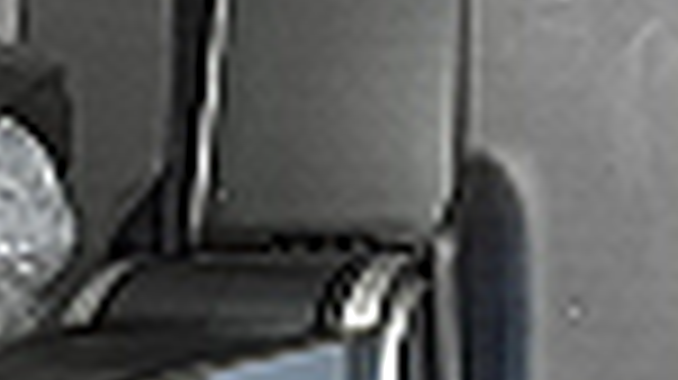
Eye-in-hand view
- From this vantage point, how far off is the spot at pixel (x=628, y=140) (cm)?
- 38.7 cm
- Out of the spot at pixel (x=393, y=357) and the spot at pixel (x=248, y=104), which one is the farther away?
- the spot at pixel (x=248, y=104)
- Find the distance between the spot at pixel (x=140, y=312) and the camera. (in cm)
- 40.3 cm
- Could you tell me how far apart the spot at pixel (x=628, y=140) and the spot at pixel (x=384, y=167) really are (cm)?
- 14.7 cm
- What is the depth value of the spot at pixel (x=637, y=176) (cm)?
- 38.3 cm
- Report the depth value at the spot at pixel (x=384, y=167). (in cm)
- 47.9 cm
- Tell me if the spot at pixel (x=221, y=113) is nearer to the camera than 98 cm. Write 1 for yes and 0 for no.
- 1
- Can you estimate how far the spot at pixel (x=248, y=104) is from the spot at pixel (x=637, y=176) (cm)?
- 25.7 cm
